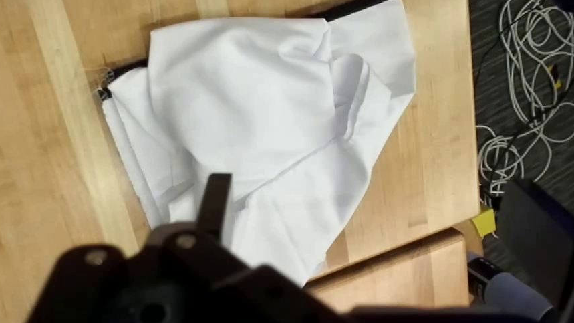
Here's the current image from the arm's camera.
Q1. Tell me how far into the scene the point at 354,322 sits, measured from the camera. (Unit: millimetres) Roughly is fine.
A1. 83 millimeters

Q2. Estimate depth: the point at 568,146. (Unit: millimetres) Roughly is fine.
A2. 2056 millimeters

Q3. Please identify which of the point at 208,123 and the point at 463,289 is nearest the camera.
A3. the point at 208,123

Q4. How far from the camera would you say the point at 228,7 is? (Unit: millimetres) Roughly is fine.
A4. 429 millimeters

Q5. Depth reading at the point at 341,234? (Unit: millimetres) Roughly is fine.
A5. 540 millimeters

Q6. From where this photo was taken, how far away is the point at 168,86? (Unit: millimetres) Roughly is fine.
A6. 406 millimeters

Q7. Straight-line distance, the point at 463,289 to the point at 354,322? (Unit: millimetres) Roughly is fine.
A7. 597 millimeters

